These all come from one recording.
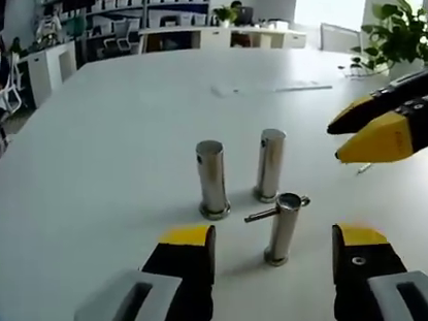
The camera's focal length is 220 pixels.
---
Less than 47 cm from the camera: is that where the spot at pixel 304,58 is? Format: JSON {"answer": false}
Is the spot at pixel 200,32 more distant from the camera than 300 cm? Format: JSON {"answer": false}
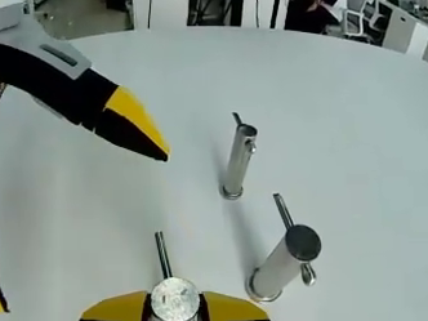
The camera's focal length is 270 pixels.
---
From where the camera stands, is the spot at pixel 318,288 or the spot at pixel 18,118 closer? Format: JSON {"answer": "spot at pixel 318,288"}
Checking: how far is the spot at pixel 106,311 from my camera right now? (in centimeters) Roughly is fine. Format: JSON {"answer_cm": 8}
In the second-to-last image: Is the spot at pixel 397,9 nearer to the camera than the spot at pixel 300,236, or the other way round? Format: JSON {"answer": "spot at pixel 300,236"}
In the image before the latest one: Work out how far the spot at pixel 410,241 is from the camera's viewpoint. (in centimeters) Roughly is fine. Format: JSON {"answer_cm": 13}
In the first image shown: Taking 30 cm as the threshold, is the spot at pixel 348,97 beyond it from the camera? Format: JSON {"answer": true}
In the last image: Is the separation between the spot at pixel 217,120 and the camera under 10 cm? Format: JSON {"answer": false}
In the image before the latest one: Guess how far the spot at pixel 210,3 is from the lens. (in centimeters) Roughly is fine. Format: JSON {"answer_cm": 422}
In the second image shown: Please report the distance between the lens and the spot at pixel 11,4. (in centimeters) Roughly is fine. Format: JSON {"answer_cm": 10}
